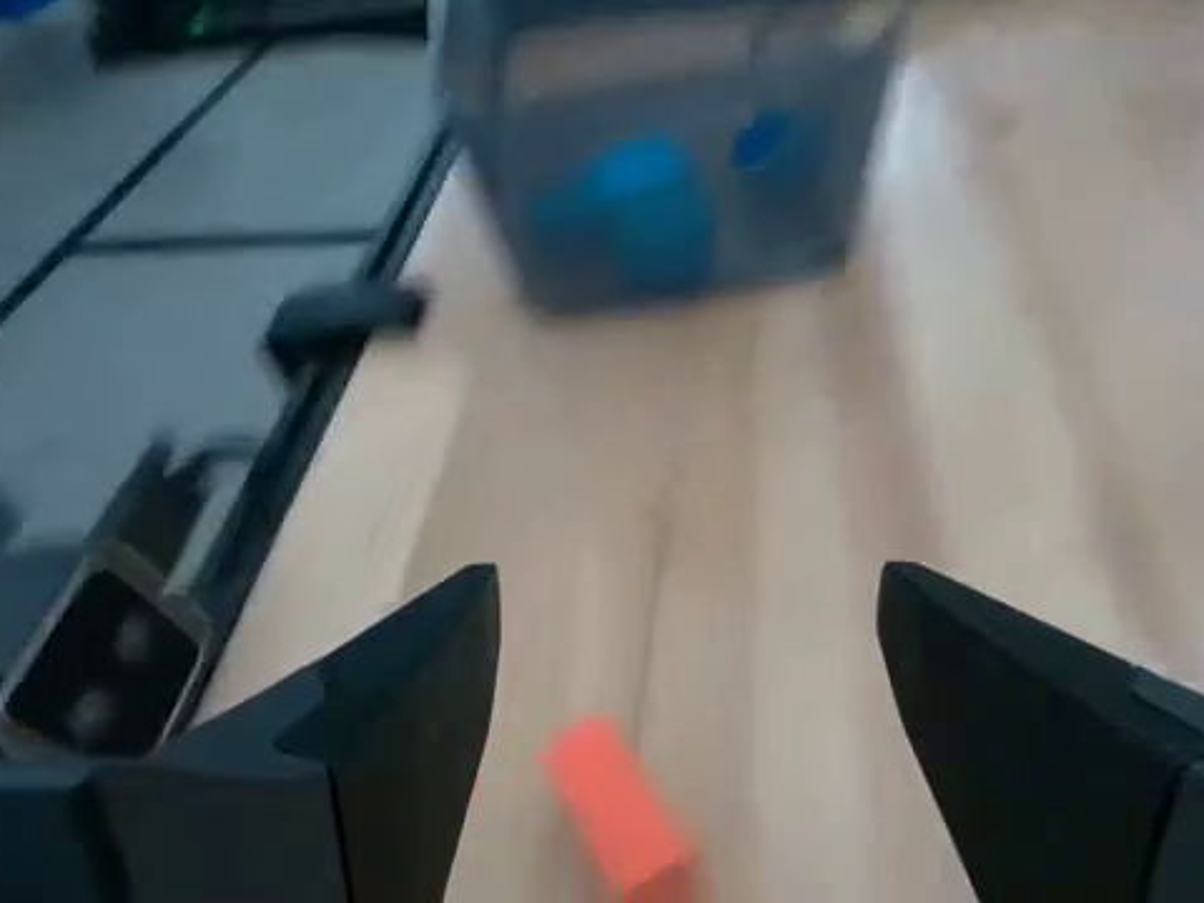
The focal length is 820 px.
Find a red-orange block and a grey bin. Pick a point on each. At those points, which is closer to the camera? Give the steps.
Red-orange block: pixel (640, 849), depth ≈ 14.5 cm
Grey bin: pixel (663, 121), depth ≈ 22.6 cm
Depths: 14.5 < 22.6
Closer: red-orange block
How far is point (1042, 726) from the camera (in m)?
0.071
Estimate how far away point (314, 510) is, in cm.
24.3
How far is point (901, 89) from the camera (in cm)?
36.2
